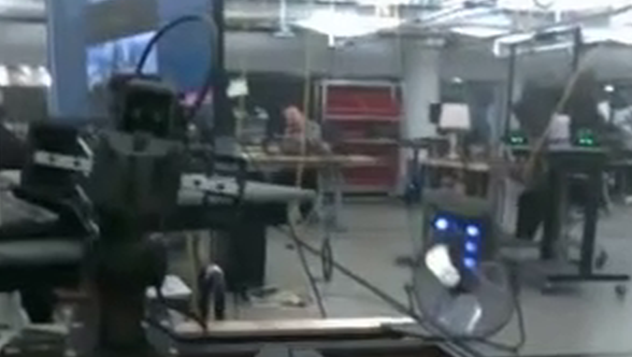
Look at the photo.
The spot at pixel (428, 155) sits 17.0 ft from the camera.
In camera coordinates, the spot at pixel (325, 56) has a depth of 17.0 ft.
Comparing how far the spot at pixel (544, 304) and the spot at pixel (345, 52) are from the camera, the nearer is the spot at pixel (544, 304).
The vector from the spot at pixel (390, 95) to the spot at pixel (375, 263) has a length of 4.1 ft.
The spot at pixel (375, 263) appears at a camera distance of 14.9 ft.
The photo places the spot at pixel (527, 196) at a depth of 16.4 ft.
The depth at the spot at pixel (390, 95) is 16.8 ft.
